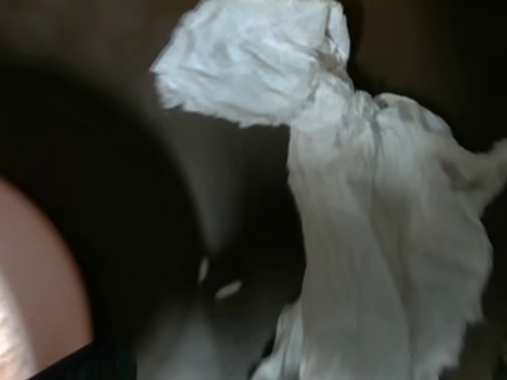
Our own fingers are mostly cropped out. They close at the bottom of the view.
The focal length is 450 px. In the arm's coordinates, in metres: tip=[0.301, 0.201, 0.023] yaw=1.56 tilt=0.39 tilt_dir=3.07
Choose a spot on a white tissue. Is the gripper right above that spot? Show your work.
White tissue: at (392, 189)
Spot straight below the gripper: (307, 348)
Offset right in the image: about 0.021 m
Offset up in the image: about 0.038 m
Image right, in the arm's axes = (cos(yaw), sin(yaw)) = (cos(1.56), sin(1.56)) = (0.011, 1.000)
Image up, in the arm's axes = (-sin(yaw), cos(yaw)) = (-1.000, 0.011)
Move = offset right * image right + offset up * image up = 0.021 * (0.011, 1.000) + 0.038 * (-1.000, 0.011) = (-0.038, 0.021) m
Goal = tip + move = (0.301, 0.201) + (-0.038, 0.021) = (0.263, 0.222) m
Length of the move = sqrt((-0.038)^2 + 0.021^2) = 0.043 m
Lined up (within 0.02 m)? 0.043 >= 0.02, so no
